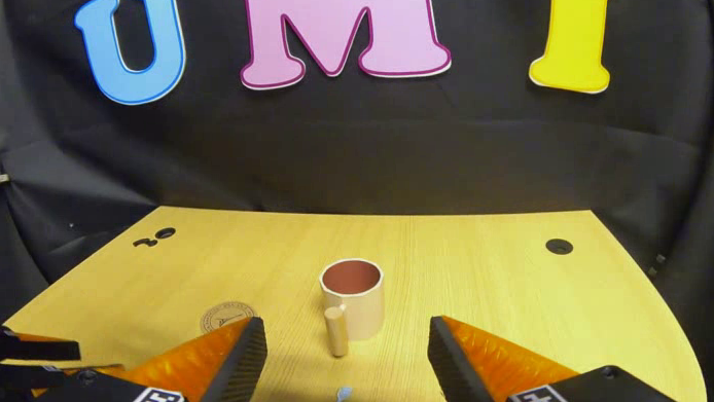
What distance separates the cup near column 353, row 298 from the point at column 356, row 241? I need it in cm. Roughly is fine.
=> It comes to 28 centimeters.
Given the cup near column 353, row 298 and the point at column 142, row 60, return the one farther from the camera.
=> That's the point at column 142, row 60.
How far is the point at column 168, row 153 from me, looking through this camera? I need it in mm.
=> The depth is 683 millimeters.
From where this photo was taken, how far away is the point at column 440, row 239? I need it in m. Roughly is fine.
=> Around 0.62 meters.
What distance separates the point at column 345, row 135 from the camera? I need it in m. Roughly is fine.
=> I'd say 0.60 meters.
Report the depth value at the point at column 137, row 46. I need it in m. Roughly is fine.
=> That's 0.48 meters.
